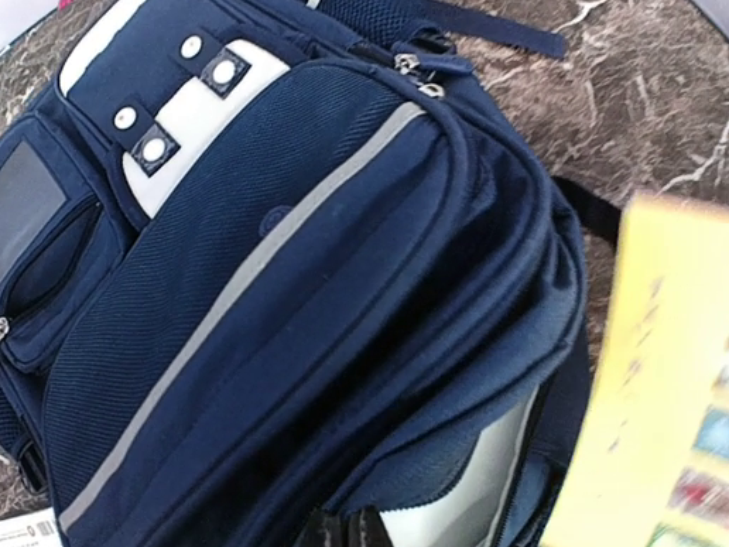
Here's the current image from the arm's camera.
So how far away from us is pixel x=85, y=270 in this picture? Round it.

26 cm

distance camera pixel x=635, y=43
Round it.

34 cm

Estimate depth: pixel x=674, y=198. Round it.

31 cm

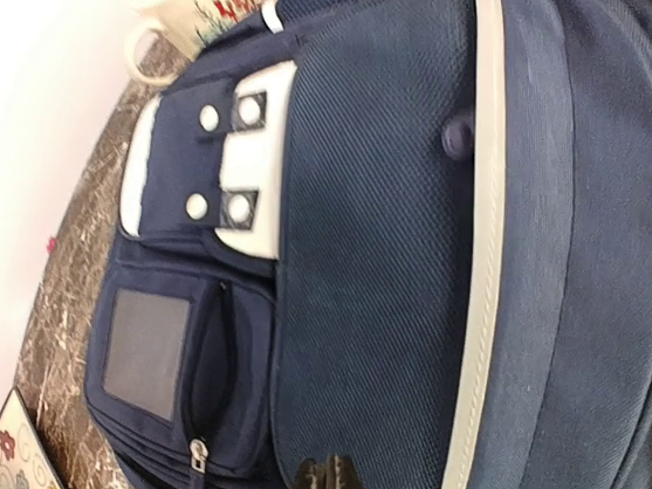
So how far away from us is pixel x=80, y=304 in this picture? Round it.

37 cm

distance camera pixel x=604, y=234
Round it.

10 cm

Estimate depth: pixel x=86, y=107. Round it.

46 cm

